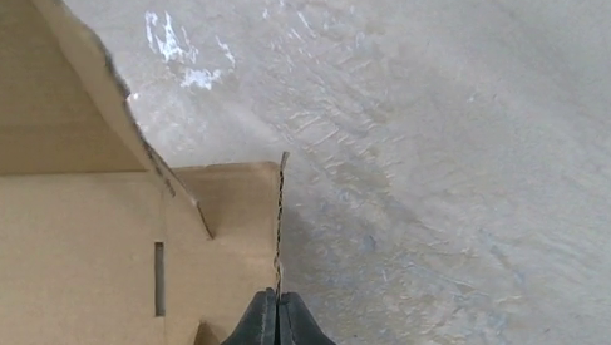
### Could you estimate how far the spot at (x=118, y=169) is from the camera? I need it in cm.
22.6 centimeters

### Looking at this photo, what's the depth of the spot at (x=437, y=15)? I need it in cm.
22.8 centimeters

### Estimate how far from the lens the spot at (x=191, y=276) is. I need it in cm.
21.9 centimeters

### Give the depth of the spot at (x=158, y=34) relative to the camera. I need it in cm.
23.8 centimeters

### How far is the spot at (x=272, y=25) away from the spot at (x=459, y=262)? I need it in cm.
12.4 centimeters

